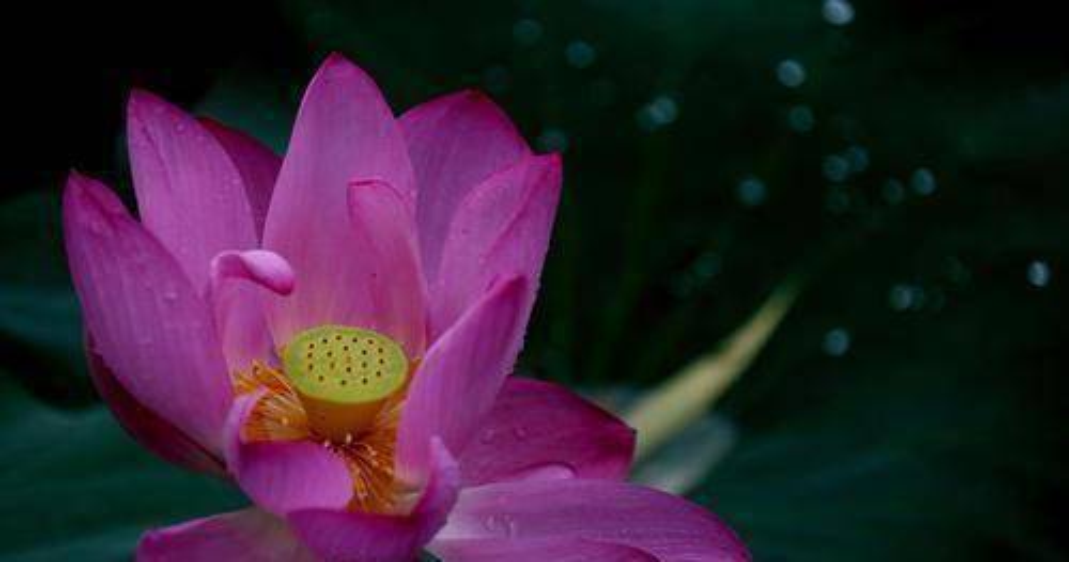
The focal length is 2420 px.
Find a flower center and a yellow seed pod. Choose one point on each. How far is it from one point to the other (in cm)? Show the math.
Flower center: pixel (336, 404), depth: about 61.3 cm
Yellow seed pod: pixel (343, 377), depth: about 60.9 cm
Difference across the image: about 0.7 cm
Depth difference = 61.3 - 60.9 = 0.4 cm
Straight-line distance = sqrt(difference across the image^2 + depth difference^2) = sqrt(0.7^2 + 0.4^2) = 0.8 cm
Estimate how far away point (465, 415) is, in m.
0.584
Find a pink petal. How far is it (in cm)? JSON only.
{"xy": [319, 195], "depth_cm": 63.7}
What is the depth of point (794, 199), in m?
0.838
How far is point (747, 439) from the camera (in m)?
0.773
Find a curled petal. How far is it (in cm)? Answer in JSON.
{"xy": [144, 315], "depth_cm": 57.4}
